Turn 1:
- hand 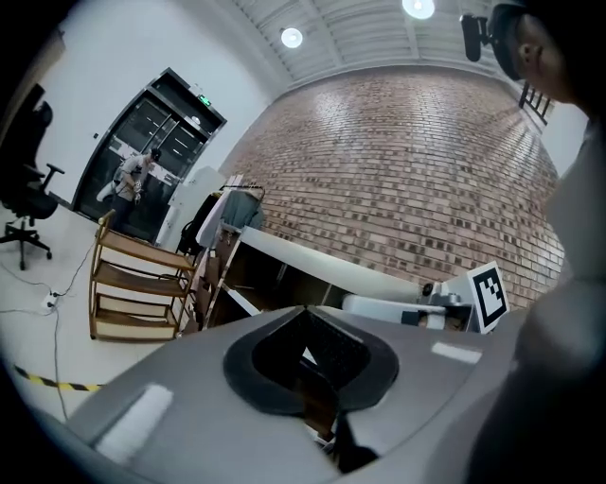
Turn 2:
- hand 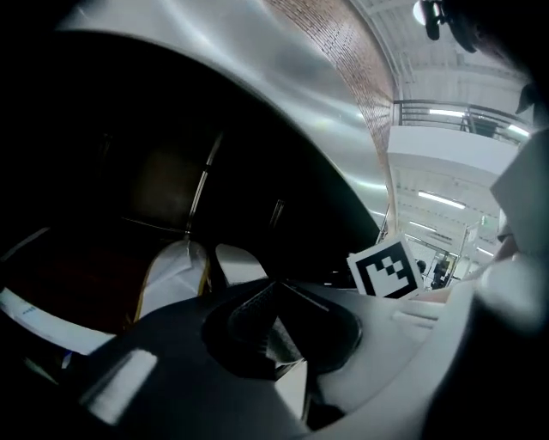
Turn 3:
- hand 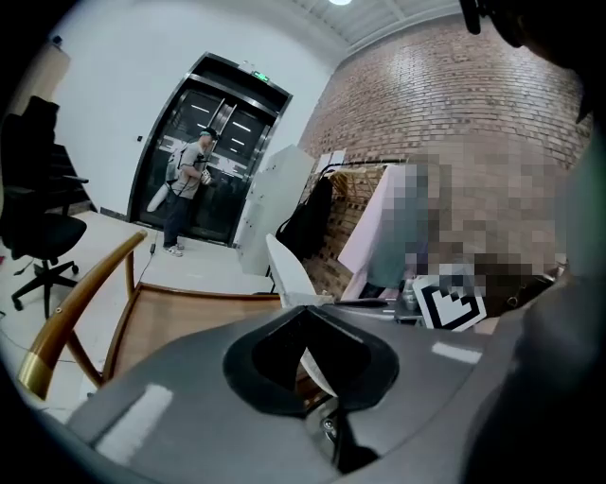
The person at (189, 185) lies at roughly one hundred thirty-eight centimetres from the camera.
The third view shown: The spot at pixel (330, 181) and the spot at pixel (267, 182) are one hundred seventeen centimetres apart.
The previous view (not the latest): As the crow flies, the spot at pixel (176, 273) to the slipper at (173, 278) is one centimetre.
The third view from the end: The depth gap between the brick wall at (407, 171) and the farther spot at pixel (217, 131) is one hundred sixty-three centimetres.
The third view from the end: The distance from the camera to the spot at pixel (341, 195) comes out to one hundred eleven centimetres.
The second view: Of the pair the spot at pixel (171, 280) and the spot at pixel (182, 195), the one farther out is the spot at pixel (182, 195).
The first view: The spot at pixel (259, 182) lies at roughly one hundred seventy-five centimetres from the camera.
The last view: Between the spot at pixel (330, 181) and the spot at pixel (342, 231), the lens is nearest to the spot at pixel (330, 181).
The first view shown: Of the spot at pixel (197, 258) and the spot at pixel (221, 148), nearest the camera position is the spot at pixel (197, 258).
